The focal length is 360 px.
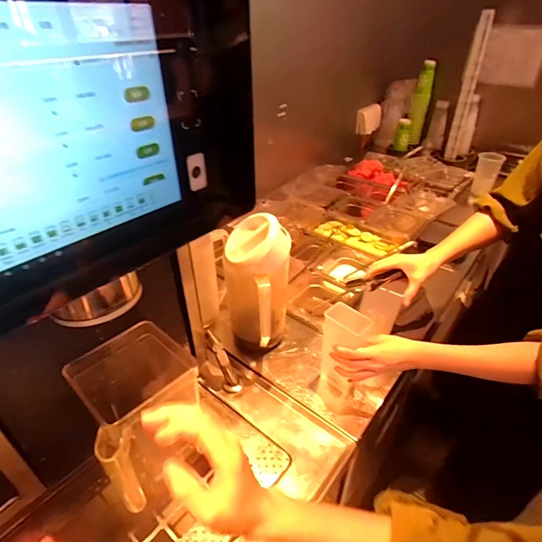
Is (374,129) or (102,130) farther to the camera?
(374,129)

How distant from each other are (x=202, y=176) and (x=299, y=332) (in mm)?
560

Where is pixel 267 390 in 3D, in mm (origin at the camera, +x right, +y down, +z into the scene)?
(-7, 246, 729)

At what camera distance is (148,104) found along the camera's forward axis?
29.4 cm

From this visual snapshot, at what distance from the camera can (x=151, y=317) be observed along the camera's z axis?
601 mm

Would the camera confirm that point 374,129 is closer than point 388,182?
No

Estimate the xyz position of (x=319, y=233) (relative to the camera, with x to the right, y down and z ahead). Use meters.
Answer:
(0.163, -0.127, 1.202)

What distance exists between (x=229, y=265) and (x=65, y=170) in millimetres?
427

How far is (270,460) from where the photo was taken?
2.021 ft

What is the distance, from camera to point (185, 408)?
0.305 meters

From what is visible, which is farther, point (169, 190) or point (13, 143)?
point (169, 190)

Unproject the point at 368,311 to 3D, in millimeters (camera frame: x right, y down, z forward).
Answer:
(200, 82, 728)

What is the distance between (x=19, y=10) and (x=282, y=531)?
42.7 centimetres

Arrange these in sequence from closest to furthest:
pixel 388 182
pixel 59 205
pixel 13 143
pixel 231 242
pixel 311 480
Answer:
pixel 13 143, pixel 59 205, pixel 311 480, pixel 231 242, pixel 388 182

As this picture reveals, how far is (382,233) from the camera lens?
1.197m

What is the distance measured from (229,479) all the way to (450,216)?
53.80 inches

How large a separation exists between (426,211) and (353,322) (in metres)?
0.765

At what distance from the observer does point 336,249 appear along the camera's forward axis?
112.3 cm

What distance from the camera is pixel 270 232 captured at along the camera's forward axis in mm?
662

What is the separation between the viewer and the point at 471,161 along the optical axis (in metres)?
1.751

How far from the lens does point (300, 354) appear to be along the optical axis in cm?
80.5

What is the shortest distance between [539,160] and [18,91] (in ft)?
2.577

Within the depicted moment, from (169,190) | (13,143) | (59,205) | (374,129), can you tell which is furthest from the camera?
(374,129)
